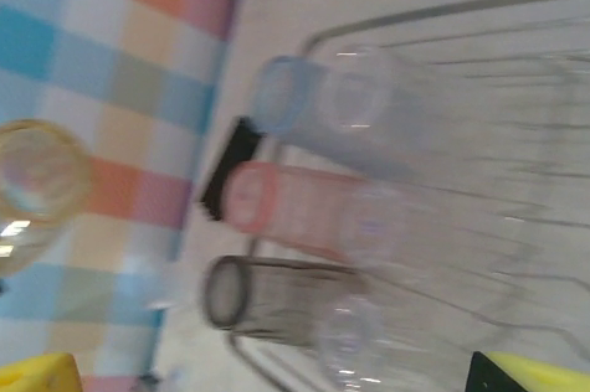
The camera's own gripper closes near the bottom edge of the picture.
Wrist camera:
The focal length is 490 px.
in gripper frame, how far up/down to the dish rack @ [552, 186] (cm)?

8.4 cm down

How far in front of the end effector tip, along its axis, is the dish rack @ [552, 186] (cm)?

~26.5 cm

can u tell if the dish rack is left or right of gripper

right

